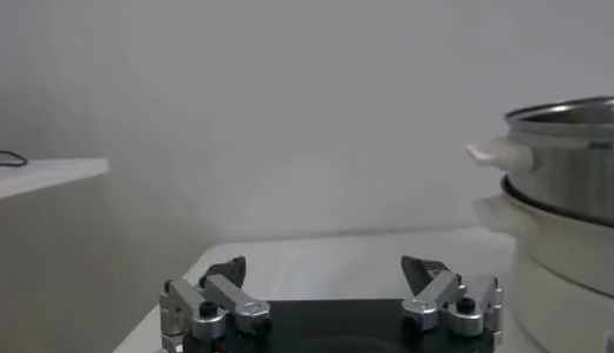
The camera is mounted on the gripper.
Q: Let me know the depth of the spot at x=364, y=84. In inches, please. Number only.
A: 25.7
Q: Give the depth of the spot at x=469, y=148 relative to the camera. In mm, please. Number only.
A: 373
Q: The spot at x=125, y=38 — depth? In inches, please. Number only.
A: 27.0
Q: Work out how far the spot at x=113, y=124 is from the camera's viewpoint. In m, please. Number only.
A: 0.724
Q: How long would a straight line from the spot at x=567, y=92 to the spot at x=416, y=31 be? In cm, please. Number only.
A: 26.1
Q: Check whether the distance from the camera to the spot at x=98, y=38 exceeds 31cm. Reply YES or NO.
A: YES
